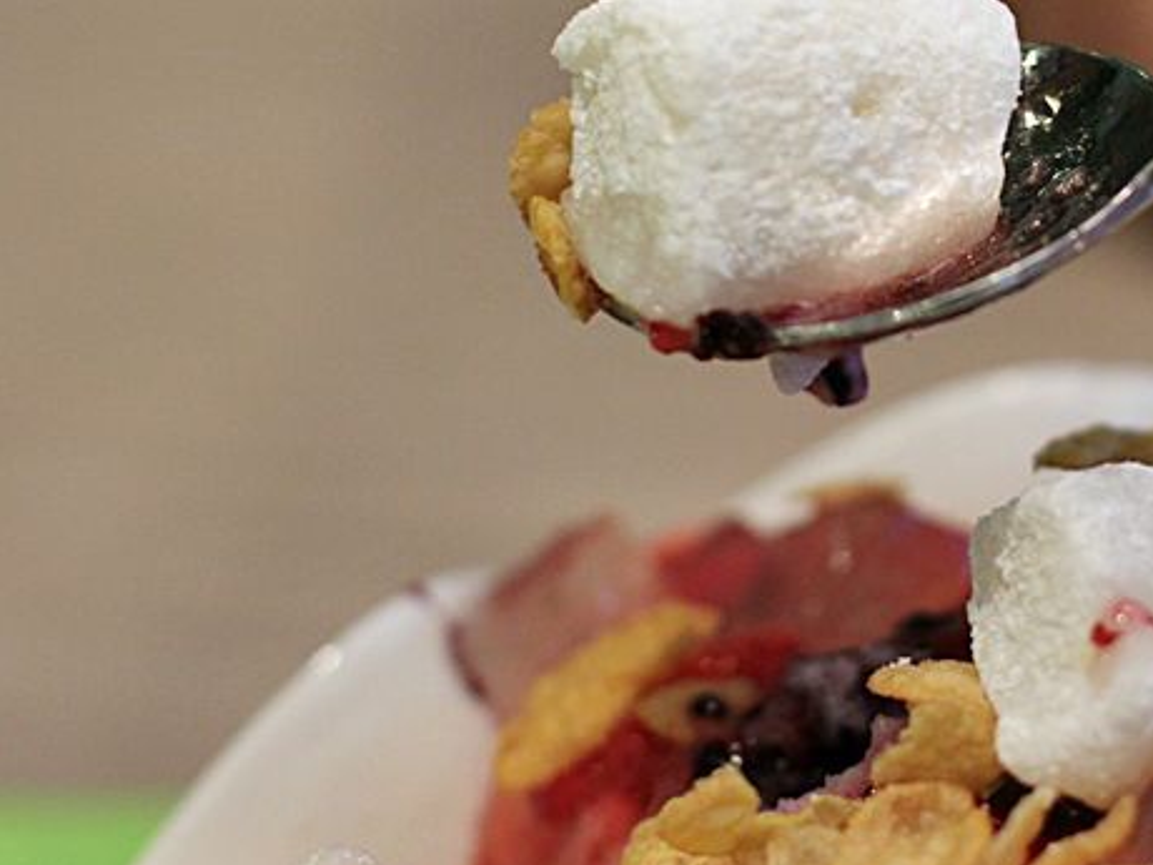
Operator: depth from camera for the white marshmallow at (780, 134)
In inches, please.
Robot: 10.6 inches.
